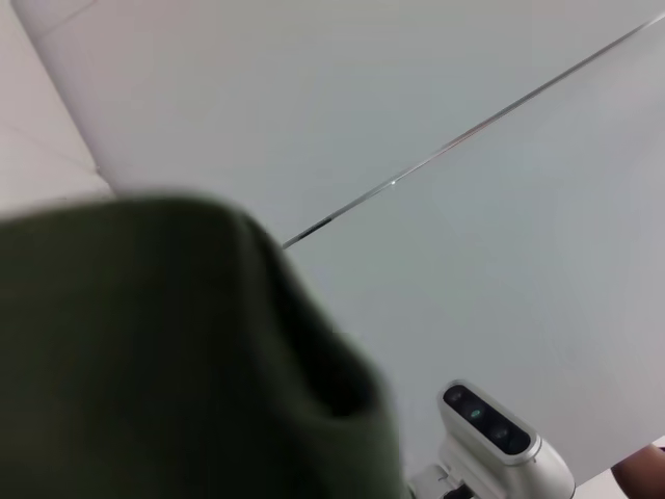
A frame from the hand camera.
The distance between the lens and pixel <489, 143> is 675mm.
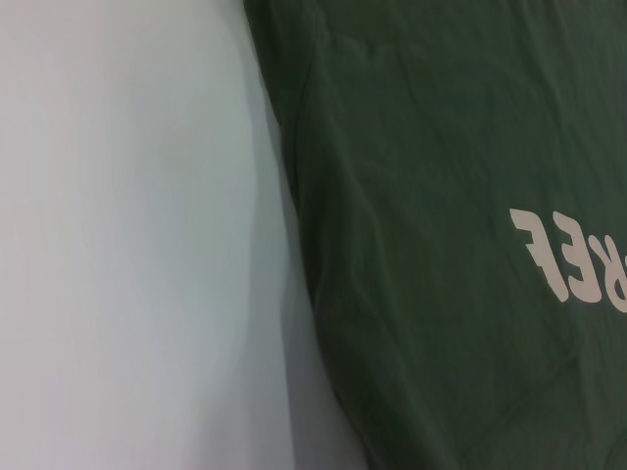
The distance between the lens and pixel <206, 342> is 193mm.
